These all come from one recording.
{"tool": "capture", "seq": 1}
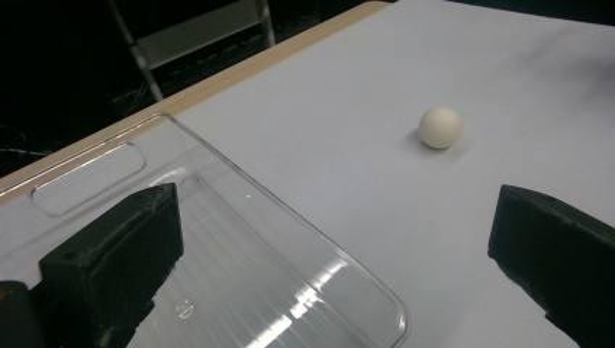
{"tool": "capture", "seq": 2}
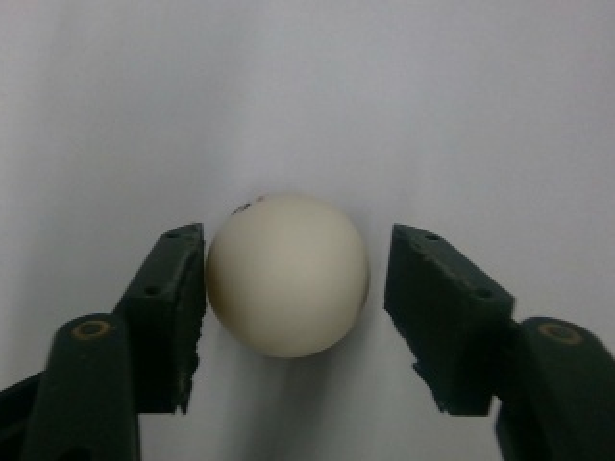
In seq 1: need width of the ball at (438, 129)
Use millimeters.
39

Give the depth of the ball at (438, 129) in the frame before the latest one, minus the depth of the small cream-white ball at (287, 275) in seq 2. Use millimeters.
217

